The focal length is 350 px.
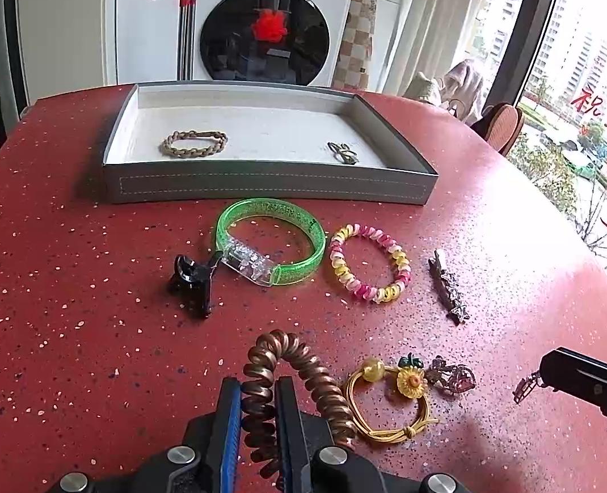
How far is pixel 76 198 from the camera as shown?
0.242 metres

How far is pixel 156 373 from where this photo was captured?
157 mm

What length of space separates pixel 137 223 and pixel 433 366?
0.721 feet

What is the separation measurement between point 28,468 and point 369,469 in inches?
6.12

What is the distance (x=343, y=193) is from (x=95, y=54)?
916 millimetres

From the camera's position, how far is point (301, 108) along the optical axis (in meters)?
0.442

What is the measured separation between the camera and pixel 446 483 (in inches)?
2.44

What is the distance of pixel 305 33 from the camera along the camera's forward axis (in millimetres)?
1178

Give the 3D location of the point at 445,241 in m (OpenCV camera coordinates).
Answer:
(0.127, -0.007, 0.296)

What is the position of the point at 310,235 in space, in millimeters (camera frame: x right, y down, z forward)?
(5, -8, 253)

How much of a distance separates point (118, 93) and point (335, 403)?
49.9cm

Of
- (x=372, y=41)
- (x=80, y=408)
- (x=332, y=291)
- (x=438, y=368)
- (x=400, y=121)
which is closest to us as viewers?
(x=80, y=408)

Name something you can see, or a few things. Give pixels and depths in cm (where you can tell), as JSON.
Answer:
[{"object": "yellow cord tie", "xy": [389, 398]}, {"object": "washing machine", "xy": [264, 38], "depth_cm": 114.8}, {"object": "grey tray", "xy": [267, 188], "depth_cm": 27.3}, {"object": "braided band", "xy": [194, 143]}, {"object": "small crown brooch", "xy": [451, 376], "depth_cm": 18.4}, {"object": "copper coil hair tie", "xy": [259, 387]}]

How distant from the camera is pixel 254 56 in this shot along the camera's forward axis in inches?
46.84

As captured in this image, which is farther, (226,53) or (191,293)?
(226,53)

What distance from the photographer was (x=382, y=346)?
20.0 centimetres

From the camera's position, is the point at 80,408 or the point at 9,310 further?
the point at 9,310

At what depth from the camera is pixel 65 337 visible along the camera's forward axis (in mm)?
156
